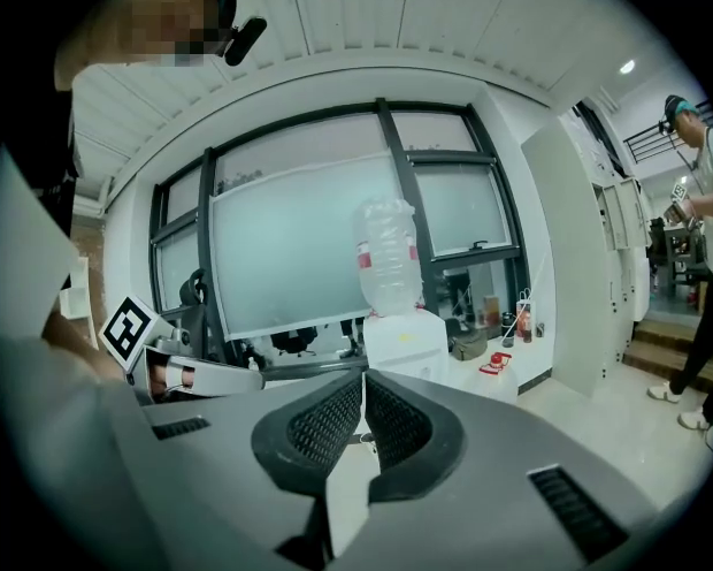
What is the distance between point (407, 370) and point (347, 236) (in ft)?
3.186

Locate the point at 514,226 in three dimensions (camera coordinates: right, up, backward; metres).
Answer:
(1.321, 0.494, -1.089)

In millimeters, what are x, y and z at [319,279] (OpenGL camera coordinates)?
(-279, 47, -1273)

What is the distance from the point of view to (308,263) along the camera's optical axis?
1.268 metres

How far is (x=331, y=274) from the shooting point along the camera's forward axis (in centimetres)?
126.8

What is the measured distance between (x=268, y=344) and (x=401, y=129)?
7.378ft

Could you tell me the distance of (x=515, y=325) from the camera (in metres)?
1.028

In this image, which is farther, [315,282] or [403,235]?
[315,282]

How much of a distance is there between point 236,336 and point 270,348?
1.043ft

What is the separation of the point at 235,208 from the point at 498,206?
230.8cm

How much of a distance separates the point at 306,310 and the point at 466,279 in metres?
1.397

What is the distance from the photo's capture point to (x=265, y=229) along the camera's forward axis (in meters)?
1.266

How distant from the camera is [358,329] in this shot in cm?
131.2

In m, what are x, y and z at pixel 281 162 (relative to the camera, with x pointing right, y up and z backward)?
(-0.666, 1.066, -1.258)

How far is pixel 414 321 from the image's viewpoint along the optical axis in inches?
24.09

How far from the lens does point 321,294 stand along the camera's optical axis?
4.192ft

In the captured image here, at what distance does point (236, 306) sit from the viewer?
1302mm

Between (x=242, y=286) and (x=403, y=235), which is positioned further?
(x=242, y=286)

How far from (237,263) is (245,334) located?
598mm

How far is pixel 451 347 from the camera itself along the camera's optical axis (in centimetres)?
109.2

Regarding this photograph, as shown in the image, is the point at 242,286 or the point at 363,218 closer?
the point at 363,218
